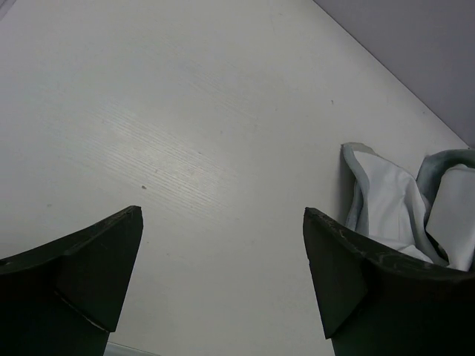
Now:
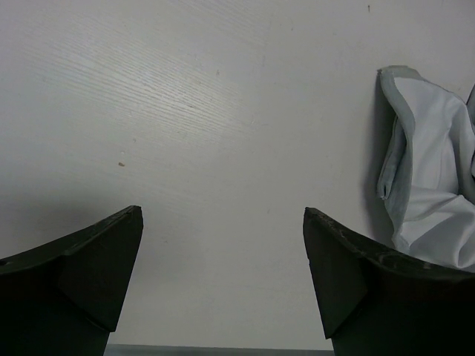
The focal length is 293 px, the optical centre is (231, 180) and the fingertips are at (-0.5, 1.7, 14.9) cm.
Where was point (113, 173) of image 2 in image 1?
[136, 194]
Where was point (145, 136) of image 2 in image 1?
[164, 169]
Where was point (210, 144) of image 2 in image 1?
[211, 182]
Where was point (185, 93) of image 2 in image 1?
[196, 142]
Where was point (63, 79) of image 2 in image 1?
[115, 123]
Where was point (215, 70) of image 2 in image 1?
[219, 130]
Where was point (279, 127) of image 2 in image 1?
[265, 177]
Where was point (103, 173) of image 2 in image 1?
[129, 192]
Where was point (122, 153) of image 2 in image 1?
[146, 179]
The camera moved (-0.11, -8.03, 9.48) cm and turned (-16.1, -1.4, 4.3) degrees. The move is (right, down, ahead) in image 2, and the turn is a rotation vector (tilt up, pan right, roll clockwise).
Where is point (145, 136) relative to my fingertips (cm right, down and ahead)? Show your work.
In image 1: (164, 169)
Lens distortion: small
With the camera's turn undone = (164, 169) rotated by (16.1, 1.4, -4.3) degrees = (165, 89)
Parallax in y = 89 - 136 = -47 px
Pixels from centre = 89 - 180 = -91 px
Depth = (focal length · move down - pixels from centre · move ahead) / parallax = (293 · (-8.03) - (-91) · 9.48) / (-47) = (-2352.79 - (-862.68)) / (-47) = -1490.11 / (-47) = 31.7 cm
Right of the camera ≈ -9.4 cm
Down from the camera ≈ -4.9 cm
Offset = (right, down, depth) - fingertips = (-9.4, -4.9, 31.7) - (-0.5, 1.7, 14.9) = (-8.9, -6.6, 16.8) cm
Would closing now pinch that exact spot? no
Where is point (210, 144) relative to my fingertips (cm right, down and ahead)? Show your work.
In image 1: (211, 182)
Lens distortion: small
With the camera's turn undone = (211, 182) rotated by (16.1, 1.4, -4.3) degrees = (215, 99)
Parallax in y = 99 - 144 = -45 px
Pixels from centre = 99 - 180 = -81 px
Depth = (focal length · move down - pixels from centre · move ahead) / parallax = (293 · (-8.03) - (-81) · 9.48) / (-45) = (-2352.79 - (-767.88)) / (-45) = -1584.91 / (-45) = 35.2 cm
Right of the camera = (x - centre x) · depth / focal length = (210 - 231) · 35.2 / 293 = -2.5 cm
Down from the camera = (y - centre y) · depth / focal length = (144 - 180) · 35.2 / 293 = -4.3 cm
Offset = (right, down, depth) - fingertips = (-2.5, -4.3, 35.2) - (-0.5, 1.7, 14.9) = (-2.0, -6.0, 20.3) cm
Would closing now pinch that exact spot? no
